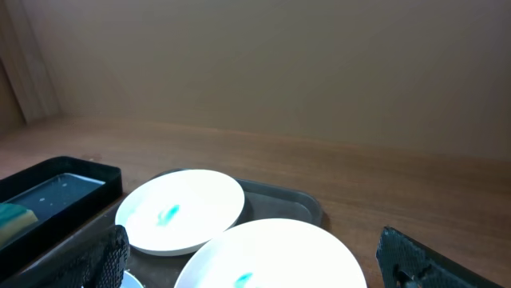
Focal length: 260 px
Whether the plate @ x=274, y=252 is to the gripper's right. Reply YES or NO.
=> YES
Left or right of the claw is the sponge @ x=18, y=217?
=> left
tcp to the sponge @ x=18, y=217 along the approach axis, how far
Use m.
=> 0.212 meters
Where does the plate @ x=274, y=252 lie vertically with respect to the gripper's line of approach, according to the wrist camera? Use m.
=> down: 0.172 meters
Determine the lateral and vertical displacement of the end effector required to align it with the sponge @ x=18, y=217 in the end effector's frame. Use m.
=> left: 0.332 meters; down: 0.174 meters
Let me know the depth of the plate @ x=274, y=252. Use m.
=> 0.304 meters
